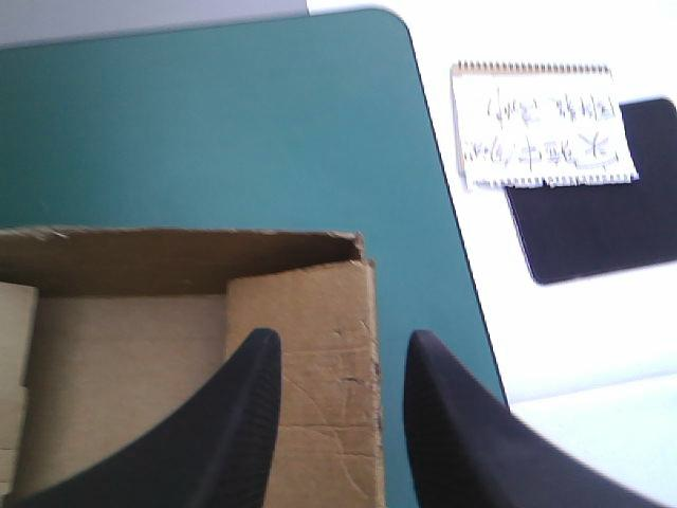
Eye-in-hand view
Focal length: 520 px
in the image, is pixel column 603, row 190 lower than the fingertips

no

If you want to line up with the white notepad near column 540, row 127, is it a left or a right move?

right

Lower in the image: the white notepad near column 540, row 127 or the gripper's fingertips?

the gripper's fingertips

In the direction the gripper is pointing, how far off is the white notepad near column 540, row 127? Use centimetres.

36.6 centimetres

